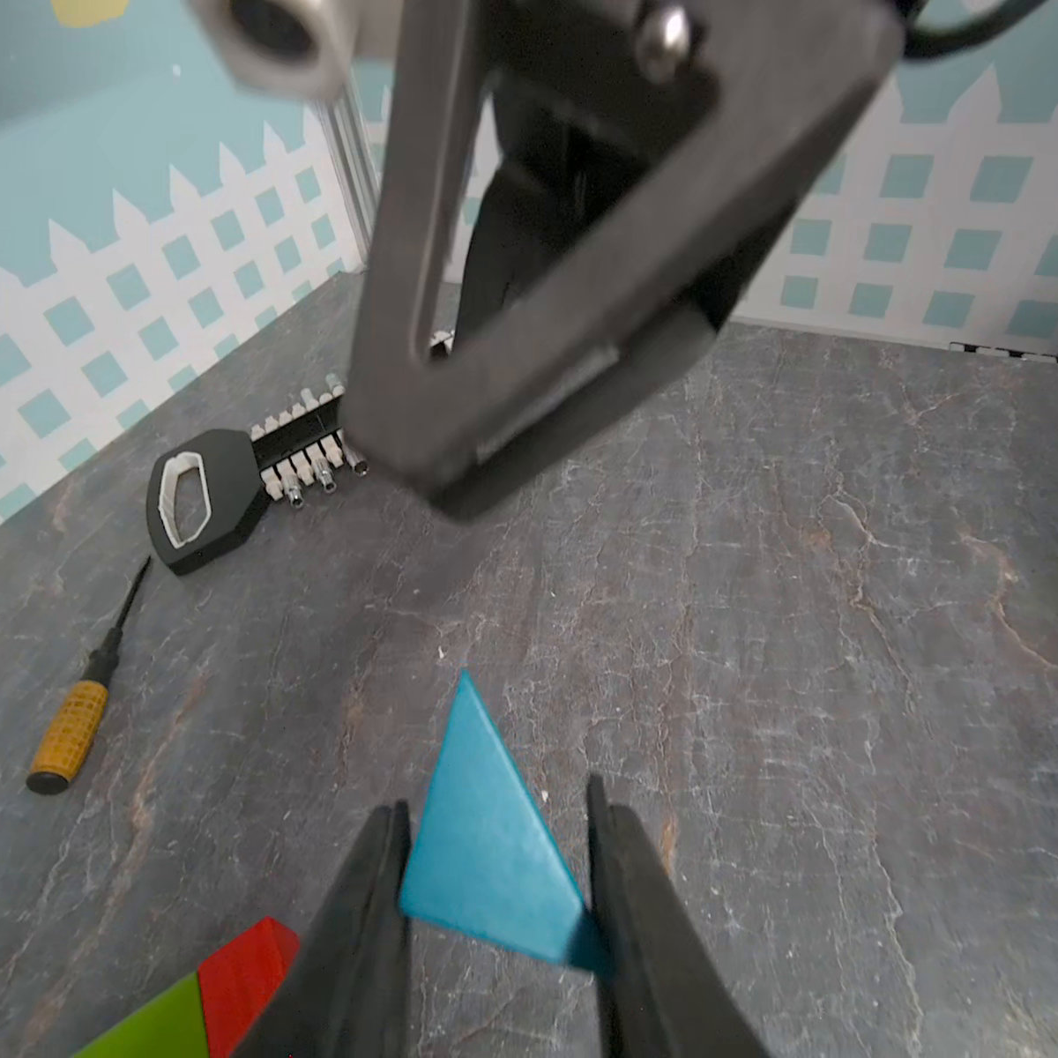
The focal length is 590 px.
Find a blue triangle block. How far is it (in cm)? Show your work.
Position in the image: (487, 883)
Opposite edges: (402, 888), (541, 817)
Span in the image = √((541 - 402)² + (888 - 817)²) = 156 px
True span ≈ 2.1 cm
Distance = focal length · true span / span in the image = 590 · 2.1 / 156 = 7.9 cm
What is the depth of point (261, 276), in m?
0.667
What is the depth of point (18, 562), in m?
0.442
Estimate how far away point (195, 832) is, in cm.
28.6
